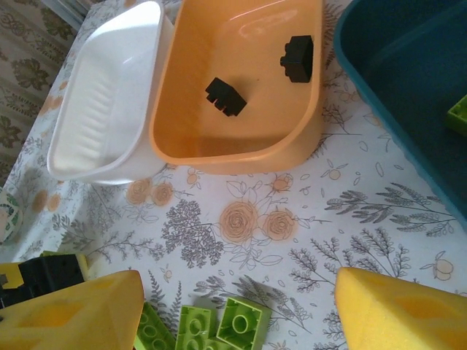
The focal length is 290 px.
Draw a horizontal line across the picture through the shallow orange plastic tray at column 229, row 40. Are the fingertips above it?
no
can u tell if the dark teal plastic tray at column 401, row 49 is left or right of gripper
right
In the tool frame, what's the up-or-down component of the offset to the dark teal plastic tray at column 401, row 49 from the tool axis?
up: 2.6 inches
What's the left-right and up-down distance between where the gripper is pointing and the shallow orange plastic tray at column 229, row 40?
left: 0.3 inches / up: 2.9 inches
